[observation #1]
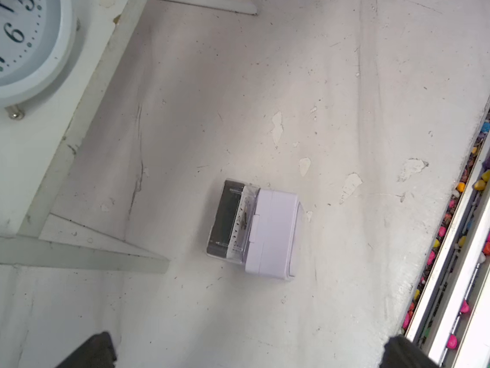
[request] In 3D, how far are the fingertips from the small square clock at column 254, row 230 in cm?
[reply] 12.2 cm
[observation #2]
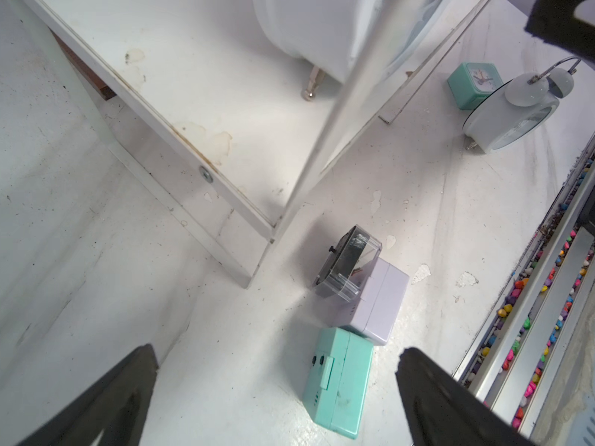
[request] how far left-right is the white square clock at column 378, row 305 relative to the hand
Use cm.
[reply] 7.7 cm to the right
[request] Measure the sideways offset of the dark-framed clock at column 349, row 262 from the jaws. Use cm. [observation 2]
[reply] 5.7 cm to the right
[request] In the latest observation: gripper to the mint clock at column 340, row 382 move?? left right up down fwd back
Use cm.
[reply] 4.2 cm to the right, 8.6 cm down, 4.6 cm forward
